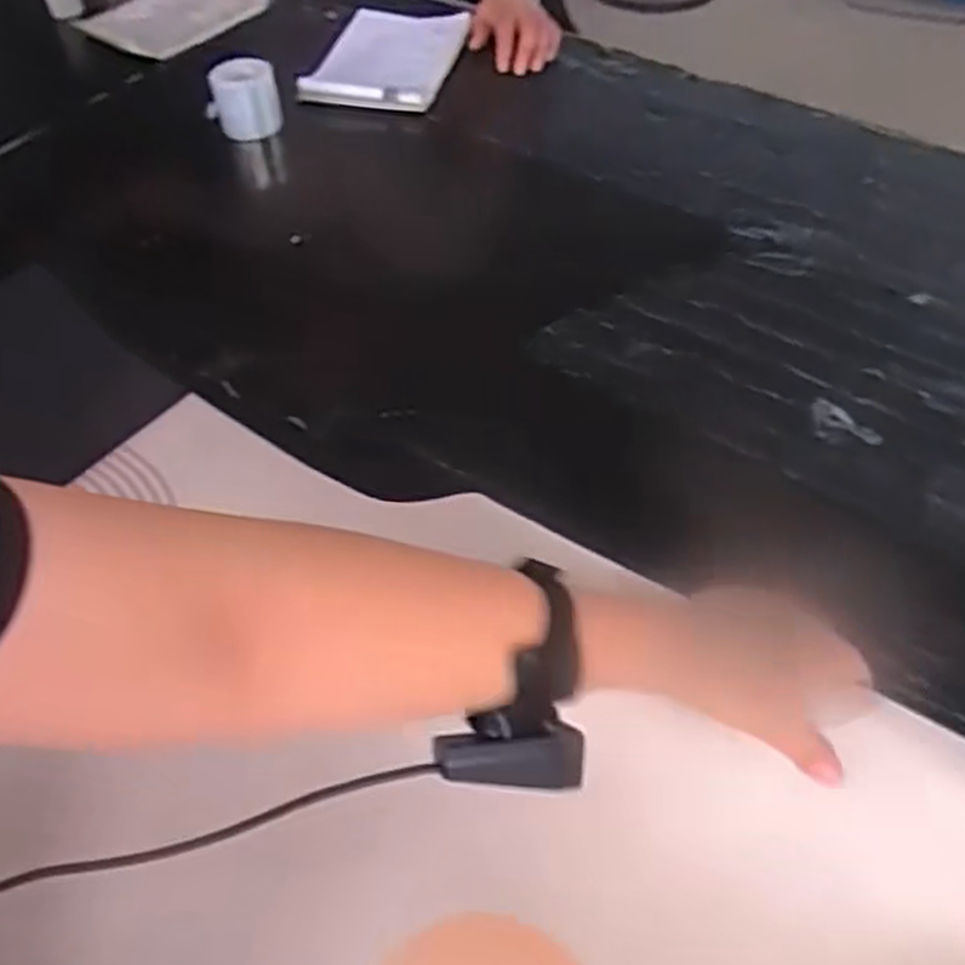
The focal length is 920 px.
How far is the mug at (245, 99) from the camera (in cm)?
103.7
